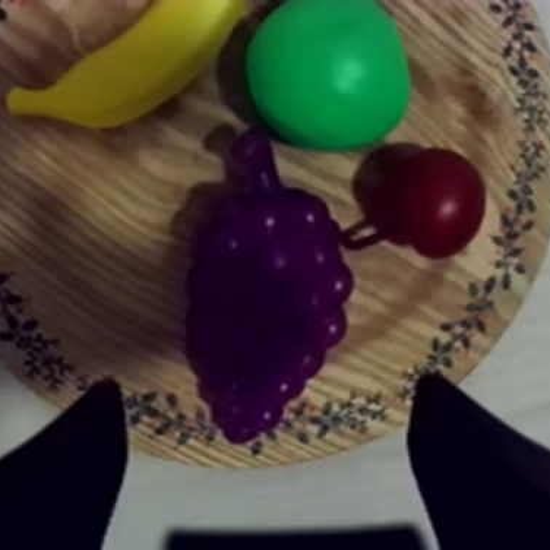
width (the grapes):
68 mm
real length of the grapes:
129 mm
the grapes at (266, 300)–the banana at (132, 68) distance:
107 mm
